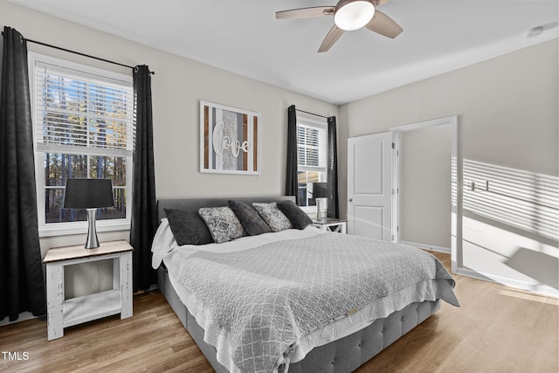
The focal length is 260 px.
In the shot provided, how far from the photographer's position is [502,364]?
1.78 meters

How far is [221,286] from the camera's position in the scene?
1.55 meters

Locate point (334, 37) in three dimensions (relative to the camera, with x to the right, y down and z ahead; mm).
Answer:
(512, -1378, 2436)

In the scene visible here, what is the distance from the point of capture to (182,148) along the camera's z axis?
10.8 ft

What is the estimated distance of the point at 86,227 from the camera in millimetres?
2658

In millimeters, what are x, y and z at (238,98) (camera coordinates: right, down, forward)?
(-586, -1274, 3812)

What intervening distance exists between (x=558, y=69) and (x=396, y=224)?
2.76 metres

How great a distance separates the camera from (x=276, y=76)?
3.96m

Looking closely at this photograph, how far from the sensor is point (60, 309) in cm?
211

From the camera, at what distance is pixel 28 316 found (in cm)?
237

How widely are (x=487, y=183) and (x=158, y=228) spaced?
406 centimetres

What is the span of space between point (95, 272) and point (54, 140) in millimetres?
1362

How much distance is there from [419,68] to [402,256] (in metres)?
2.93

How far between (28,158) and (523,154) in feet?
17.0

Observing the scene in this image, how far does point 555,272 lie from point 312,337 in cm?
324

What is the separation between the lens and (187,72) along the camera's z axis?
3332 millimetres

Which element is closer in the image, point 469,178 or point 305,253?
point 305,253

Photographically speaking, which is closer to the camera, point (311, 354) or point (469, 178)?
point (311, 354)

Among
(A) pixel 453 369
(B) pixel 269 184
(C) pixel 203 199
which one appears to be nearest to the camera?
(A) pixel 453 369

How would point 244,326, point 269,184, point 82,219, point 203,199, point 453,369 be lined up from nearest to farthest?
point 244,326 < point 453,369 < point 82,219 < point 203,199 < point 269,184

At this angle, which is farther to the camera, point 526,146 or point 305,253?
point 526,146

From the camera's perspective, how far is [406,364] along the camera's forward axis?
177cm

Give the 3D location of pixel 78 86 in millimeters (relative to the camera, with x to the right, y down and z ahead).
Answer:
(-2024, -1001, 2654)
